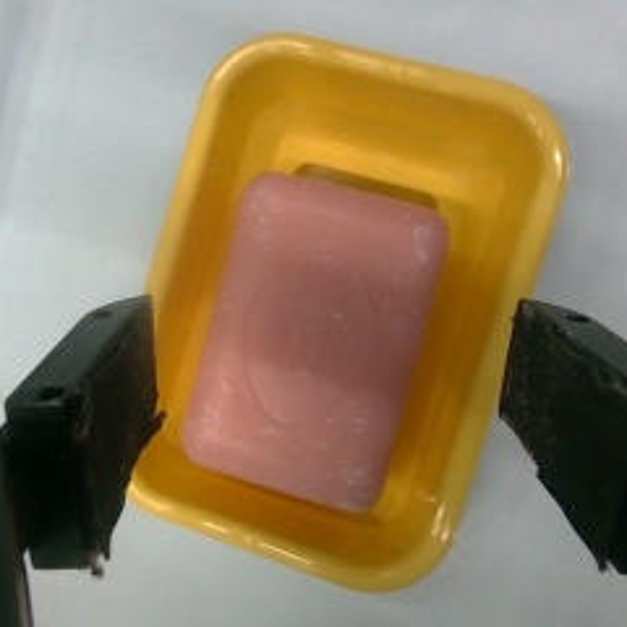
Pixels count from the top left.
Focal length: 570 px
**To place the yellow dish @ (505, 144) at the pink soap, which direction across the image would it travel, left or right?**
left

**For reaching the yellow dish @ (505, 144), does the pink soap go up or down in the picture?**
up

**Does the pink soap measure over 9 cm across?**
no

